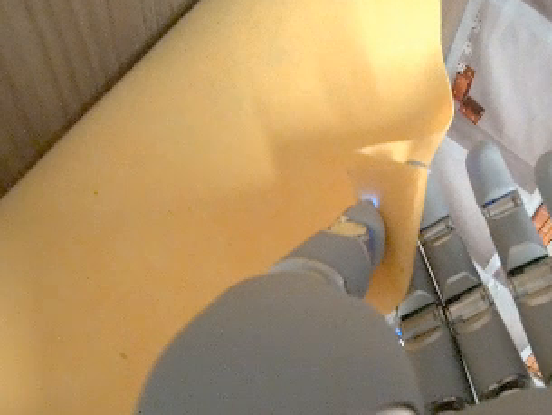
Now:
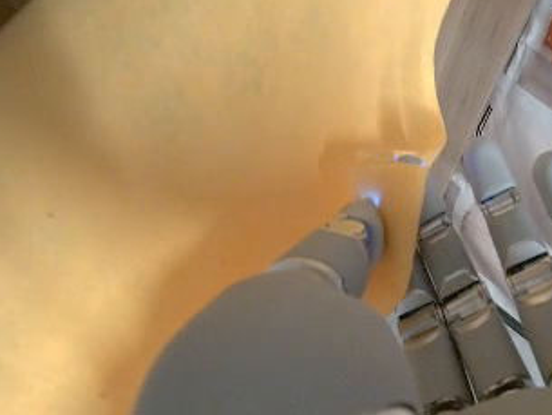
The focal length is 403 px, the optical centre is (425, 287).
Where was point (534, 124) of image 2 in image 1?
[450, 158]
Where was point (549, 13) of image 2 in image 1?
[453, 73]
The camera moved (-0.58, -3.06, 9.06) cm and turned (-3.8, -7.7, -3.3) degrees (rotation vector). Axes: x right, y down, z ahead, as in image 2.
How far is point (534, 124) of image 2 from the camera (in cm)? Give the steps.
Match in image 1: (450, 158)
Lens distortion: small, but non-square pixels can throw off triangulation
Estimated depth ≈ 53.4 cm
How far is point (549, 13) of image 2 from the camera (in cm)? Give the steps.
Match in image 1: (453, 73)
Lens distortion: small, but non-square pixels can throw off triangulation
Estimated depth ≈ 44.4 cm
